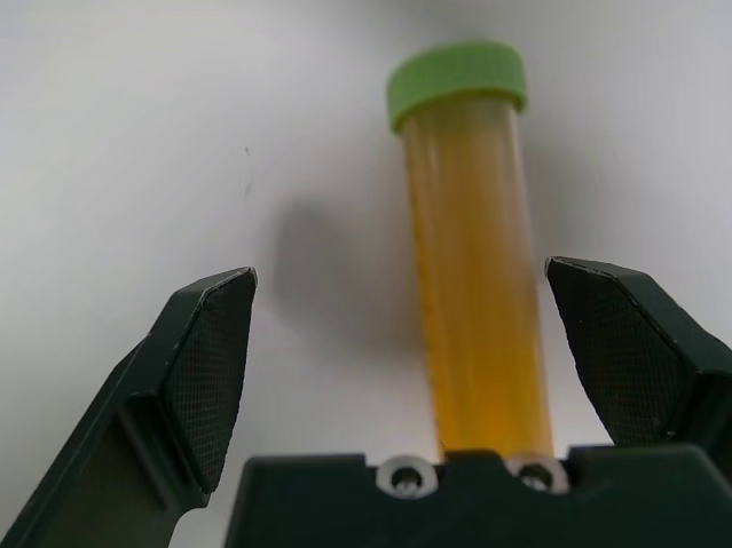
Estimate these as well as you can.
Euclidean distance the spot at pixel (x=306, y=112) to the yellow tube @ (x=474, y=276):
6.9 cm
Distance (the spot at pixel (x=315, y=360), the spot at pixel (x=378, y=215)):
4.2 cm
farther from camera (the yellow tube @ (x=474, y=276) vs the spot at pixel (x=159, y=436)):
The yellow tube @ (x=474, y=276)
further back: the spot at pixel (x=378, y=215) or the spot at pixel (x=518, y=235):
The spot at pixel (x=378, y=215)
spatial distance the spot at pixel (x=518, y=235) to the spot at pixel (x=159, y=436):
7.2 cm
